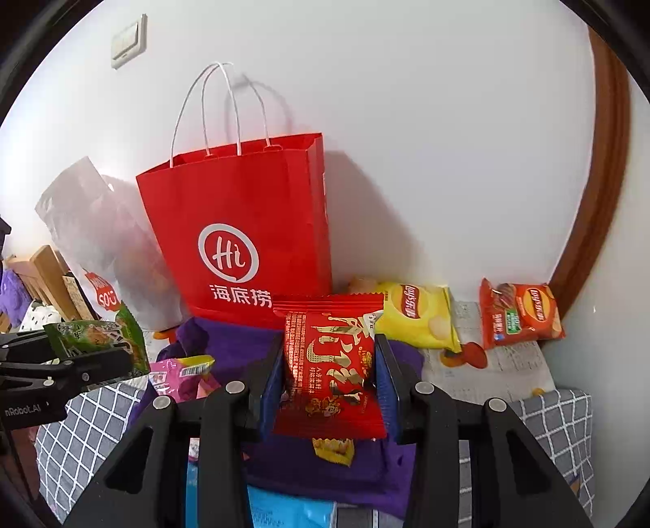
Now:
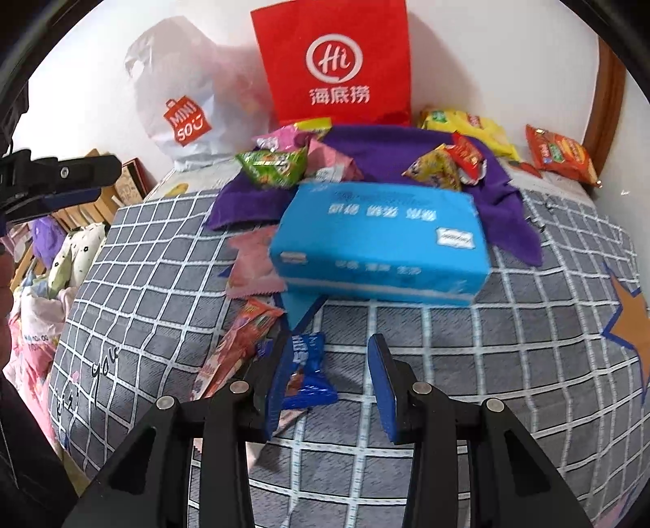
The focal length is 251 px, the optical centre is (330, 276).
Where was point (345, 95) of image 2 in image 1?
[246, 296]
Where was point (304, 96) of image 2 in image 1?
[205, 290]
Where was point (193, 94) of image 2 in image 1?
[100, 273]
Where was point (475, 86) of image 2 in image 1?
[420, 247]
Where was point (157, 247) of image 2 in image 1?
[93, 433]
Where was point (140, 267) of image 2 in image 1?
[83, 447]
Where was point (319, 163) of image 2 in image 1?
hidden
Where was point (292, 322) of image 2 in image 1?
out of view
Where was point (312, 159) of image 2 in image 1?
hidden
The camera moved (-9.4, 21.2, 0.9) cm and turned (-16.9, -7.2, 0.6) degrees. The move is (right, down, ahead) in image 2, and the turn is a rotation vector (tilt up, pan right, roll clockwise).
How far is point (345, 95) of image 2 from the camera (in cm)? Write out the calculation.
In image 1: (246, 296)
Lens distortion: too large to triangulate
Depth ≈ 31.3 cm
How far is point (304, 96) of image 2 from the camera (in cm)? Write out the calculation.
In image 1: (205, 290)
Lens distortion: too large to triangulate
Depth ≈ 32.7 cm
